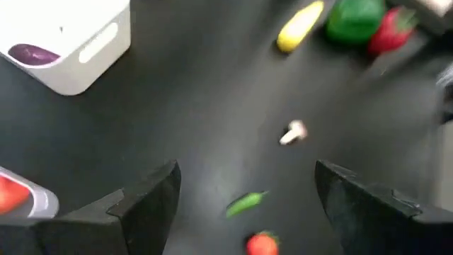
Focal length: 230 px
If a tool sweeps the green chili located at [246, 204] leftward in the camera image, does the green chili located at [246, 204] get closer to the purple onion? yes
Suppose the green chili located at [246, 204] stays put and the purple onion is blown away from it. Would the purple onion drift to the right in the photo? no
